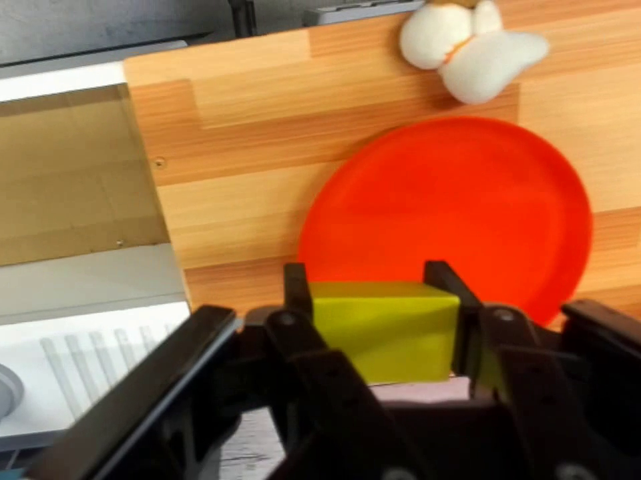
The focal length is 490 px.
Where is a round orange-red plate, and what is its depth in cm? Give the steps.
Position in the image: (459, 192)
Edges: (325, 185), (591, 236)
Size in the image = √((591 - 325)² + (236 - 185)²) = 271 px
True size ≈ 17.1 cm
Depth = focal length × true size / size in the image = 490 × 17.1 / 271 = 30.9 cm
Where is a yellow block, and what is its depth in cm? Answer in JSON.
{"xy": [387, 321], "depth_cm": 14.4}
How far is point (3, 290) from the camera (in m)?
0.404
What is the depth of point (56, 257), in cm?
43.5
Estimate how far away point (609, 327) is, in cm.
11.8
